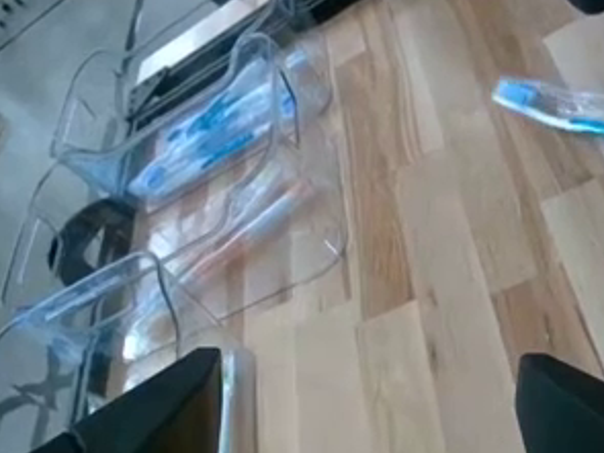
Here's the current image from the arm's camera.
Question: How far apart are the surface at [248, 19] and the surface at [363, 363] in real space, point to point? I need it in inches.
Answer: Close to 20 inches.

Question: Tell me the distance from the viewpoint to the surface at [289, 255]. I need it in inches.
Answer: It's 20 inches away.

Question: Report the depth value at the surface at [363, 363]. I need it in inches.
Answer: Its depth is about 16 inches.

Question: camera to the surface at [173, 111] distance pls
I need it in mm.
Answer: 744 millimeters or so.

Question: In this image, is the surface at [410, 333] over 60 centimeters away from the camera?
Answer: No

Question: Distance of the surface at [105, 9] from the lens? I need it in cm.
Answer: The camera is 445 centimeters from the surface at [105, 9].

